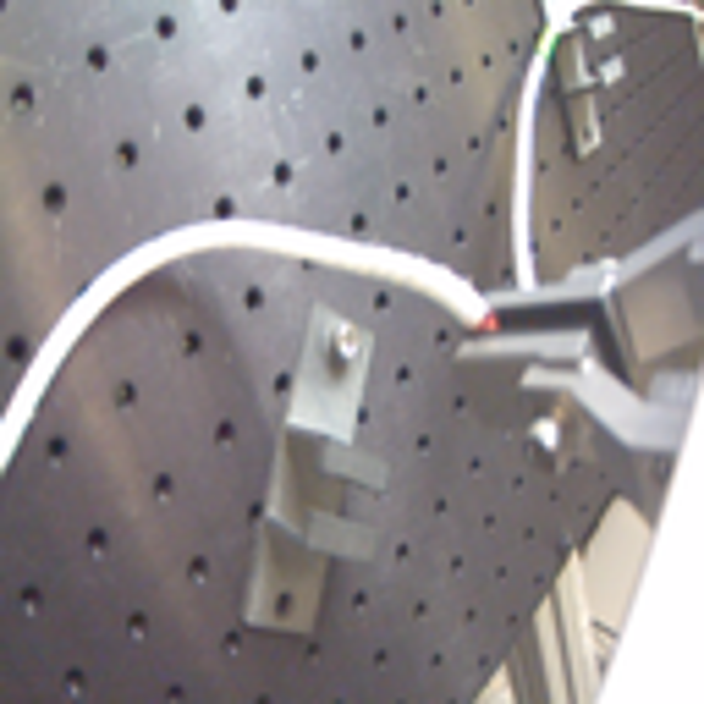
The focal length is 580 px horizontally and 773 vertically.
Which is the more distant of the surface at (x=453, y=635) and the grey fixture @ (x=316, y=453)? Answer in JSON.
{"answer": "surface at (x=453, y=635)"}
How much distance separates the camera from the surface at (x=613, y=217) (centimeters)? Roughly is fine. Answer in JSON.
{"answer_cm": 34}
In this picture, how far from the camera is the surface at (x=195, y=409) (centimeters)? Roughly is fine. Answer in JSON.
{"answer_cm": 18}
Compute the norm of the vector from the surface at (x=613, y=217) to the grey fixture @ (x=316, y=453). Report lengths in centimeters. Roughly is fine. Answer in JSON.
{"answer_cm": 25}
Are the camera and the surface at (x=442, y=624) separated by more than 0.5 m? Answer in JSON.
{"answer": false}
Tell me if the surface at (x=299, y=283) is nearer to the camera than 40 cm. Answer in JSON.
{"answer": true}
